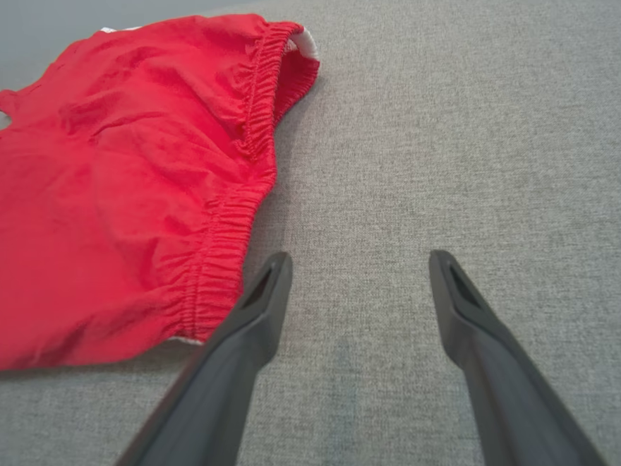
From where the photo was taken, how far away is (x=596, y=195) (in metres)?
0.14

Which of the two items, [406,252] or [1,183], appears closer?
[406,252]

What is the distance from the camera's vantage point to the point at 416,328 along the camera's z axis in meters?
0.13

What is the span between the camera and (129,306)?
0.14 m

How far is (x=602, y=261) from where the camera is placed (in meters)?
0.12

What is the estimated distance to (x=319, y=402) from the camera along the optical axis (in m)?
0.13

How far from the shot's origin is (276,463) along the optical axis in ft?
0.41

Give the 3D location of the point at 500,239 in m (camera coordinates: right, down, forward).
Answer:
(0.080, 0.003, 0.138)

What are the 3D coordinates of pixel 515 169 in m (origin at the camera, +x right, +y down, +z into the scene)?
(0.096, -0.030, 0.153)

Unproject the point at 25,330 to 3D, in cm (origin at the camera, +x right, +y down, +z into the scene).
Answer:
(-13.1, 4.5, 17.0)

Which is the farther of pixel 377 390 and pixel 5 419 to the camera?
pixel 5 419

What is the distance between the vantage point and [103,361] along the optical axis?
150 millimetres

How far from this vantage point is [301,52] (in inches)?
8.09

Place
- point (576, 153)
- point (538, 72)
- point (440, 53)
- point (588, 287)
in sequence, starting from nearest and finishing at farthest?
point (588, 287), point (576, 153), point (538, 72), point (440, 53)

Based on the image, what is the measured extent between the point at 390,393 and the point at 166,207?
4.74 inches

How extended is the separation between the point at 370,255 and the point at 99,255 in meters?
0.13

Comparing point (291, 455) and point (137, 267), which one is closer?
point (291, 455)

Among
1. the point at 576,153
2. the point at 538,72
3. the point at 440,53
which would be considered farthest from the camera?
the point at 440,53

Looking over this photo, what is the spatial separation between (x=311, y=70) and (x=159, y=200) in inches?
4.71

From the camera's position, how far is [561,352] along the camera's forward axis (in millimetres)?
113

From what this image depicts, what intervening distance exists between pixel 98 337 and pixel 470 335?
14.4 centimetres

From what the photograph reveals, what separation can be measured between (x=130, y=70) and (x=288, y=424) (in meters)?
0.24

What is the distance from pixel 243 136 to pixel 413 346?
13.1cm
